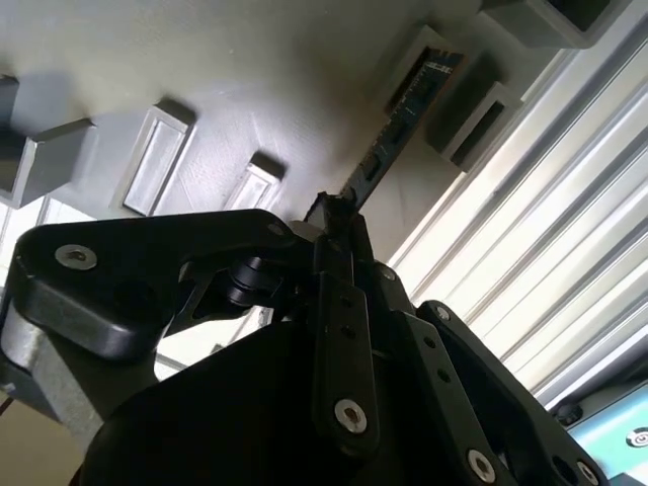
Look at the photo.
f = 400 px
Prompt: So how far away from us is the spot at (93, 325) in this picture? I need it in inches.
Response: ~2.6 inches

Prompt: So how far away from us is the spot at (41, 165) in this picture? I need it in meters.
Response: ~0.160 meters

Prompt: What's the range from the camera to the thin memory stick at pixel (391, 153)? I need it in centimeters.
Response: ~14.2 centimeters

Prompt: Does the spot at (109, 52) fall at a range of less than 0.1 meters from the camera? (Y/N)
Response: N

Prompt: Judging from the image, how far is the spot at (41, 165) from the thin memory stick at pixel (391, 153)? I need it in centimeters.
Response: ~13.9 centimeters

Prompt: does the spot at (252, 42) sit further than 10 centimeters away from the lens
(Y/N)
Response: Y

